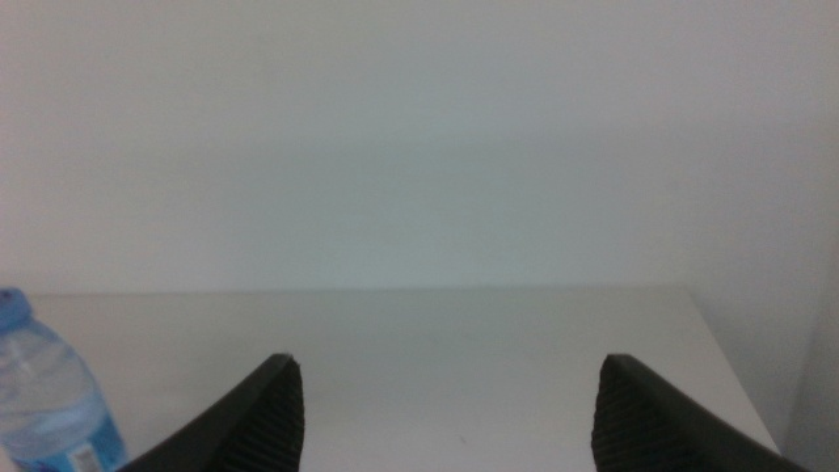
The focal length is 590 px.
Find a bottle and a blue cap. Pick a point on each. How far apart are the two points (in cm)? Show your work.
Bottle: at (59, 434), depth ≈ 39.8 cm
Blue cap: at (16, 310), depth ≈ 36.5 cm
Offset in the image plane ≈ 8.8 cm
Depth offset = 39.8 - 36.5 = 3.3 cm
Distance = √(offset in the image plane² + depth offset²) = √(8.8² + 3.3²) = 9.4 cm
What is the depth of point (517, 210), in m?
0.610
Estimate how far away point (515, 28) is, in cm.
52.6
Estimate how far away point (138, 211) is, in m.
0.650
